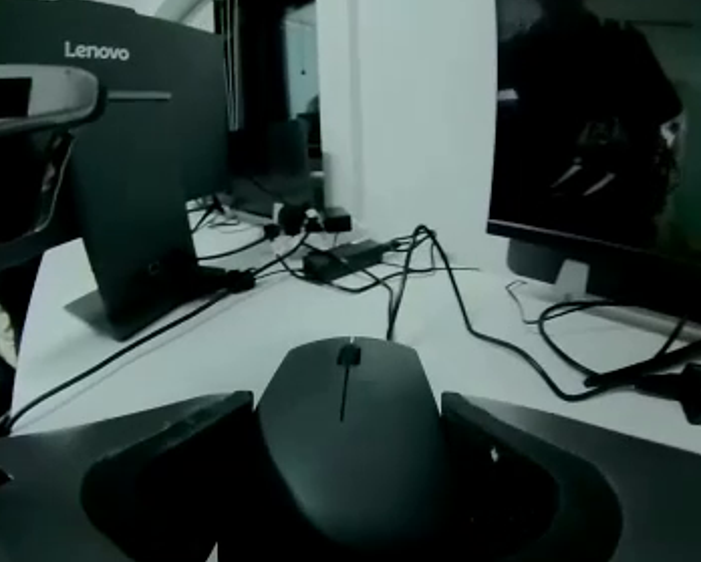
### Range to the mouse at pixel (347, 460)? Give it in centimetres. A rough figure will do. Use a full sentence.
In this image, the depth of the mouse at pixel (347, 460) is roughly 7 centimetres.

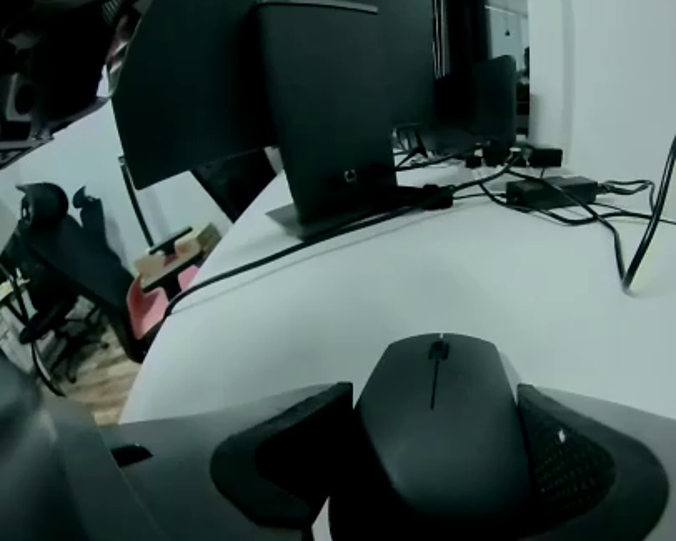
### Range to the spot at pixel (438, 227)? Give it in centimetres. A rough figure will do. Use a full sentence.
In this image, the depth of the spot at pixel (438, 227) is roughly 26 centimetres.

